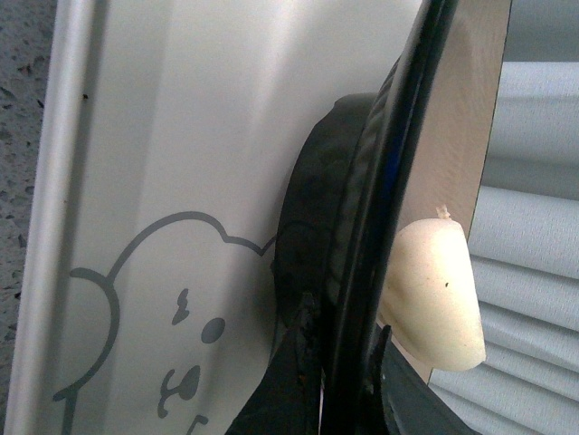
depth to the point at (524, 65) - 0.289 meters.
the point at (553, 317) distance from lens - 0.275 meters.
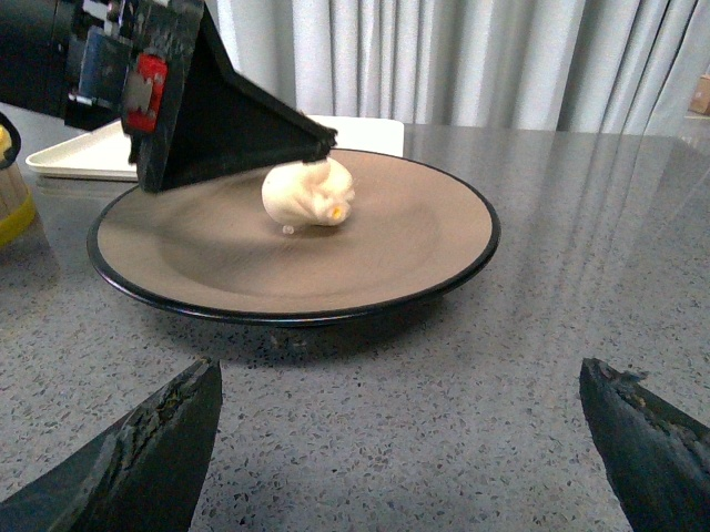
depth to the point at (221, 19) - 0.619 meters.
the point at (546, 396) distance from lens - 0.196 meters.
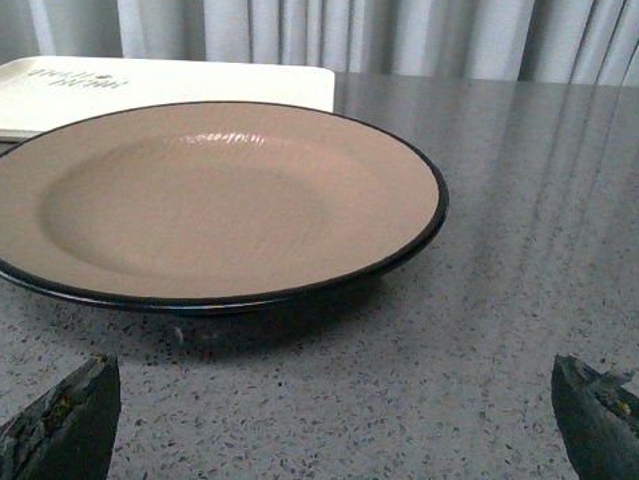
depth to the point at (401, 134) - 0.481 meters.
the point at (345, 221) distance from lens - 0.269 meters.
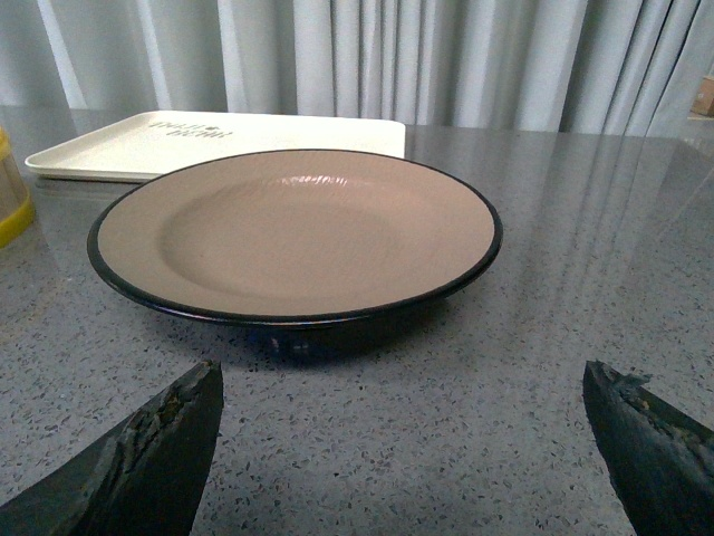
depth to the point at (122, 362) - 0.213 meters.
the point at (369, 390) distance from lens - 0.200 meters.
